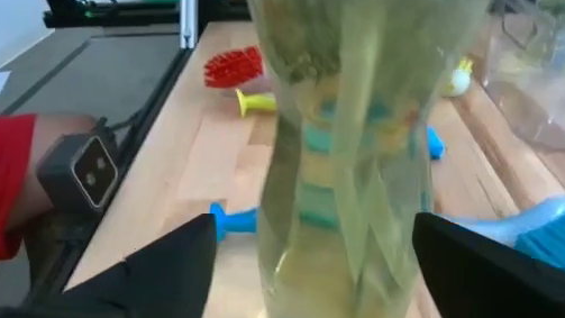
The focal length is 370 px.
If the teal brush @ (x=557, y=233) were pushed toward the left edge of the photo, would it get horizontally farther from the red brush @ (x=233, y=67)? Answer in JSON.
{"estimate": "no"}
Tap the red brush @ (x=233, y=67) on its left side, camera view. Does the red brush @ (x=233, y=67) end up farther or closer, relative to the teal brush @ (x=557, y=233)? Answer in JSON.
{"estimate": "closer"}
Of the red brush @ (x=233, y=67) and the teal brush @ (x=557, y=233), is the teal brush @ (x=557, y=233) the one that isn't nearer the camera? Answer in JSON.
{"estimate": "no"}
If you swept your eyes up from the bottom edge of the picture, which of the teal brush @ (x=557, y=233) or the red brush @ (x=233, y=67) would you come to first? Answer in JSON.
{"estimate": "the teal brush"}
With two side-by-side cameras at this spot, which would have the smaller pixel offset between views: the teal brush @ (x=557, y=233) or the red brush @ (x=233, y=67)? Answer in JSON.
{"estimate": "the red brush"}
